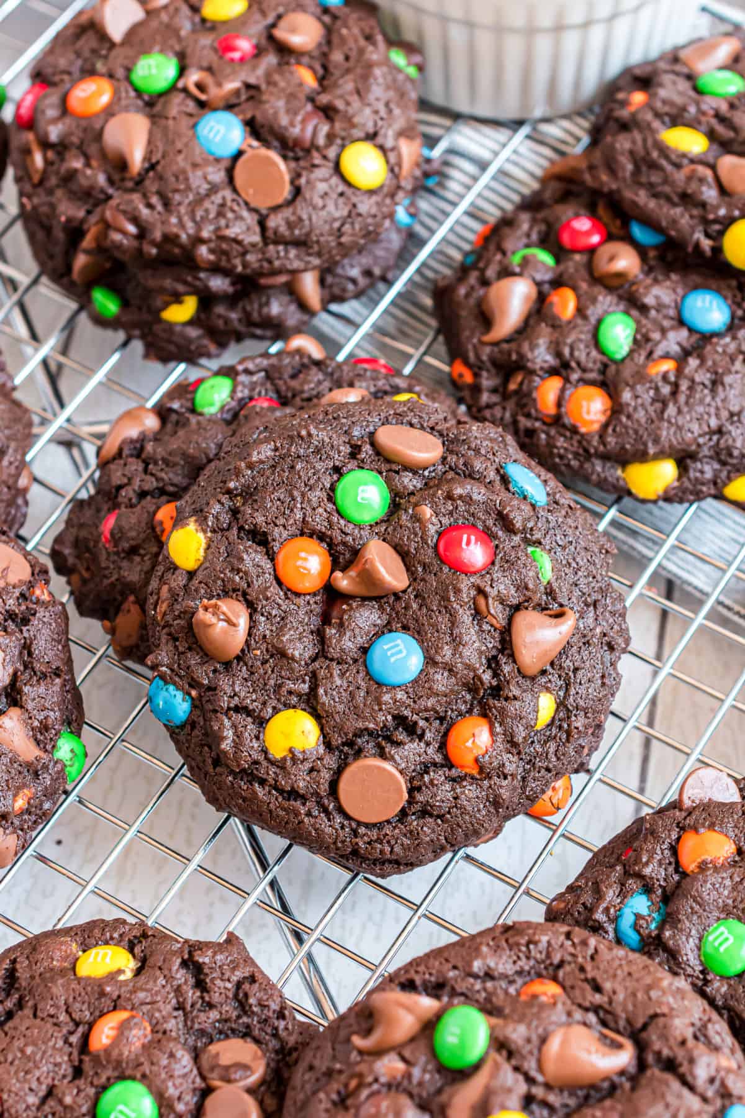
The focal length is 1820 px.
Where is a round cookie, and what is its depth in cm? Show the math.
Location: (382, 633)
Opposite edges: (151, 582), (617, 680)
Span in pixels = √((617 - 151)² + (680 - 582)²) = 476 px
Actual span ≈ 8.6 cm
Distance from the camera = focal length × actual span / span in pixels = 1820 × 8.6 / 476 = 32.9 cm
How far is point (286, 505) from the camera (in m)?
0.333
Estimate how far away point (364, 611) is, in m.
0.328
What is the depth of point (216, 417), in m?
0.367
